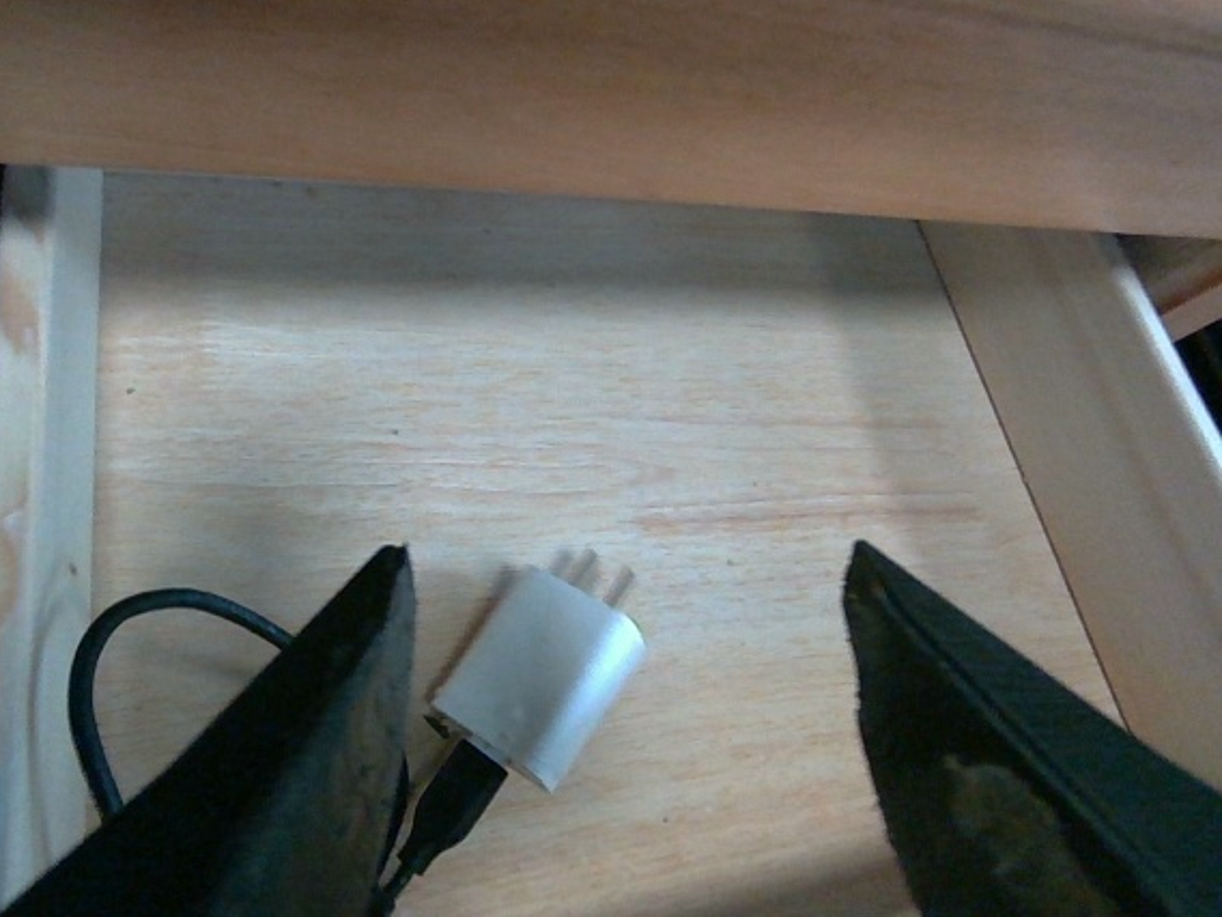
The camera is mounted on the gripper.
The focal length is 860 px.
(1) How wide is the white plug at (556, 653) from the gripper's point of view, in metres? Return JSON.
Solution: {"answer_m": 0.042}
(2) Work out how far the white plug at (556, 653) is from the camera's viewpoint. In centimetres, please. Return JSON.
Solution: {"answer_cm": 24.2}
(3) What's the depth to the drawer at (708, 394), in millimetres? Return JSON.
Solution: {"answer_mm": 317}
